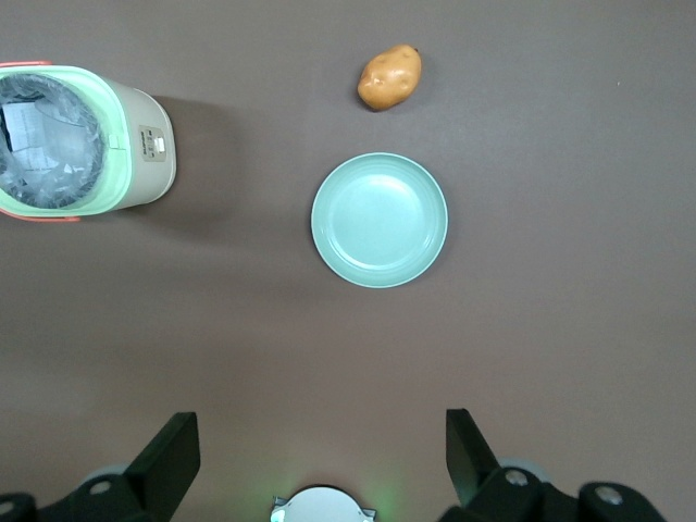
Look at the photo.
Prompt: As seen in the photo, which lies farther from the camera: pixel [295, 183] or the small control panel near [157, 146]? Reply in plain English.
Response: Pixel [295, 183] is the more distant one.

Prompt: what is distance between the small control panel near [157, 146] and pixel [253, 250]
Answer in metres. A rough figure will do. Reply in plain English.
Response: About 0.20 metres, straight-line.

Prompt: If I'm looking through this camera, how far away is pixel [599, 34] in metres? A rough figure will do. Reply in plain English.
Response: About 0.57 metres.

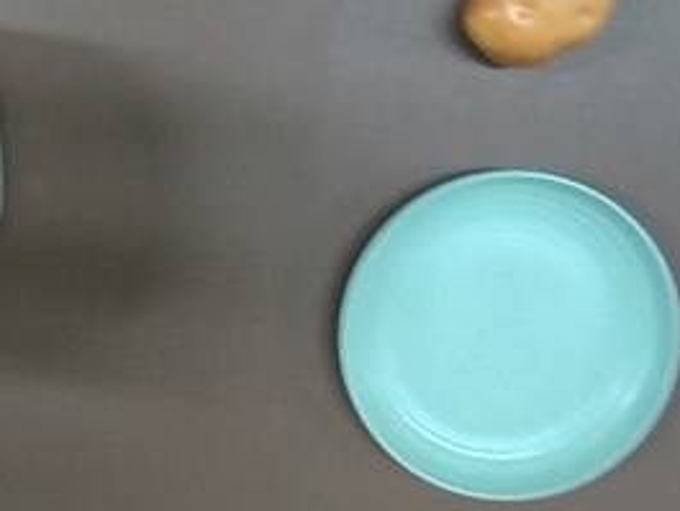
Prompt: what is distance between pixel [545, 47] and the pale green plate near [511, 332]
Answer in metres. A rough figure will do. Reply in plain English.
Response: About 0.17 metres, straight-line.

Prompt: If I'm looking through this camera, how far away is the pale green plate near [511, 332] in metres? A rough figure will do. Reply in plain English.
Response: About 0.60 metres.

